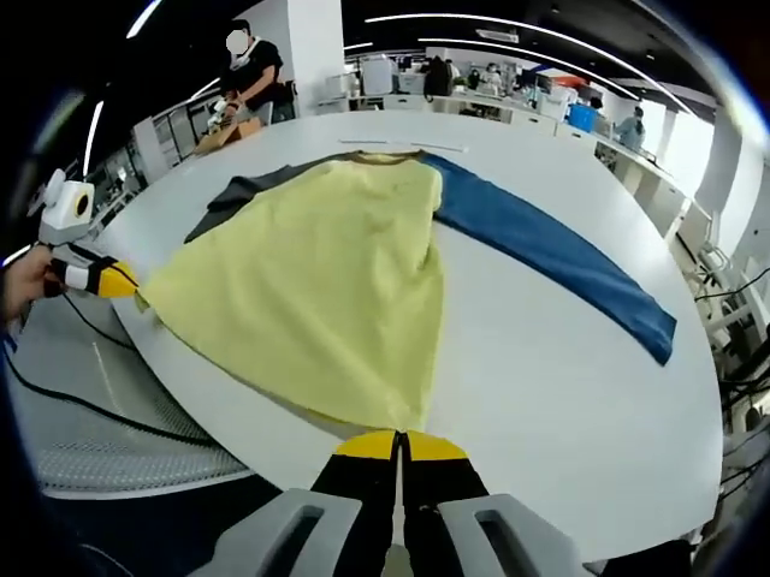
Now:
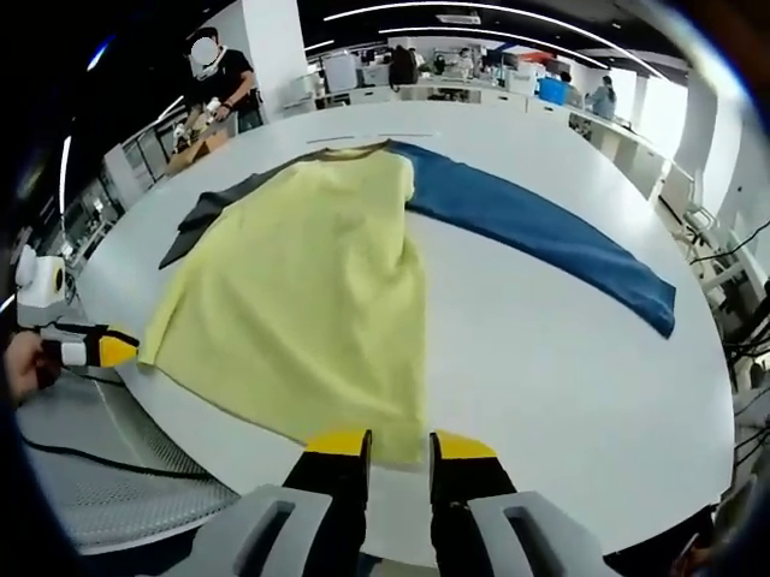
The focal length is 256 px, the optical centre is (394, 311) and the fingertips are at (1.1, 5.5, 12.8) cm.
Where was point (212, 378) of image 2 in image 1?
[225, 345]
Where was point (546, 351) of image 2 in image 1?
[549, 364]
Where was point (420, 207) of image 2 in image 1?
[446, 218]
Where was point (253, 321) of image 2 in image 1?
[278, 303]
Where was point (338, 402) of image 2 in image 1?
[357, 388]
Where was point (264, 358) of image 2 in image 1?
[286, 338]
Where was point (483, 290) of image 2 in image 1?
[497, 301]
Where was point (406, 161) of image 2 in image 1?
[436, 173]
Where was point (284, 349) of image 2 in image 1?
[307, 332]
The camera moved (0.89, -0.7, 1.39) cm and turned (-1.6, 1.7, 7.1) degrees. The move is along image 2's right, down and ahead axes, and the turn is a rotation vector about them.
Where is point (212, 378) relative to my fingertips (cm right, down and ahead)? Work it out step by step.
In image 1: (225, 345)
Lens distortion: too large to triangulate
Estimated depth ≈ 15.1 cm
Right of the camera ≈ -13.7 cm
Down from the camera ≈ 5.0 cm
From the fingertips = (right, down, depth) - fingertips = (-13.7, 5.0, 15.1) - (1.1, 5.5, 12.8) = (-14.8, -0.5, 2.3) cm
If I closed now, would that point be between the fingertips? no
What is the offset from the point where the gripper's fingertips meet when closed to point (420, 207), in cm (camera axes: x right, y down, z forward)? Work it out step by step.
In image 1: (446, 218)
Lens distortion: small
With the camera's turn undone = (446, 218) rotated by (1.6, -1.7, -7.1) degrees = (426, 205)
Shift in x = 426 - 420 = 6 px, too small to triangulate
Estimated depth ≈ 23.6 cm
Right of the camera ≈ 2.6 cm
Down from the camera ≈ -10.2 cm
From the fingertips = (right, down, depth) - fingertips = (2.6, -10.2, 23.6) - (1.1, 5.5, 12.8) = (1.5, -15.7, 10.8) cm
If I closed now, would that point be between the fingertips? no
